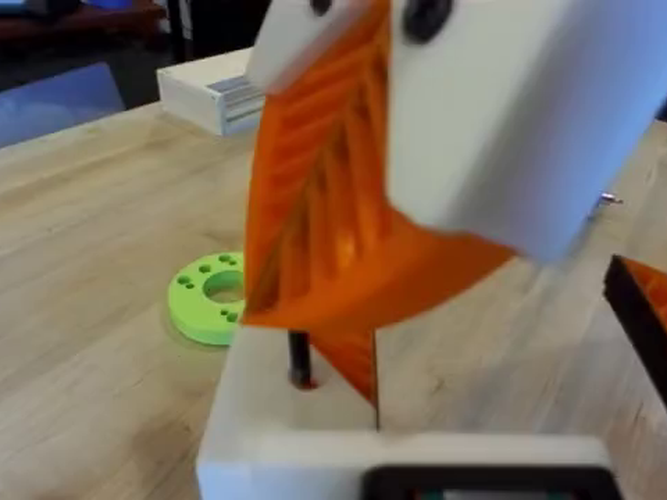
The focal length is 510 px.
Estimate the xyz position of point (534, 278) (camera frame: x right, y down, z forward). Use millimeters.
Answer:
(184, 26, 450)

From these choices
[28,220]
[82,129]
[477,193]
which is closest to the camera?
[477,193]

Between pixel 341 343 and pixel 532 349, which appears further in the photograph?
pixel 532 349

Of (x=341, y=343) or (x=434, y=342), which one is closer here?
(x=341, y=343)

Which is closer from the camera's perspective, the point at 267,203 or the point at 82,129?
the point at 267,203

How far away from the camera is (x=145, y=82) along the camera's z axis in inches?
119.40

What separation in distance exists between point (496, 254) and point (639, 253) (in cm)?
48.5

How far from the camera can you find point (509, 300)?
16.68 inches

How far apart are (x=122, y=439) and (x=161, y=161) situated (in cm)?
34.7

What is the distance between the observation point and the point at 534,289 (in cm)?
43.7

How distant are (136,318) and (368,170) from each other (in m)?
0.323

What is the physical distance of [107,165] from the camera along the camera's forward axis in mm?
561

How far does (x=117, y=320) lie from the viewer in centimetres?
38.5

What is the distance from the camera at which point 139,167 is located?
563mm

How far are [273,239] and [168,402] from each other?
0.752 ft

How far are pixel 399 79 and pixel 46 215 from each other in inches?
18.78

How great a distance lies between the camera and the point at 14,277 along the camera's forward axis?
41.7 centimetres

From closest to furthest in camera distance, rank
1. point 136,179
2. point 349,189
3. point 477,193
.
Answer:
1. point 477,193
2. point 349,189
3. point 136,179

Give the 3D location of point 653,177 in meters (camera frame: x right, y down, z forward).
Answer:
(0.416, -0.095, 0.628)

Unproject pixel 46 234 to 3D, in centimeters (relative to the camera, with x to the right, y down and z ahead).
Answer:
(-24.9, -1.4, 46.3)

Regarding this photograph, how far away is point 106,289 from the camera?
1.345 ft

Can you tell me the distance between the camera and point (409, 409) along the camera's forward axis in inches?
13.10

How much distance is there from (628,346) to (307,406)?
14.29 inches
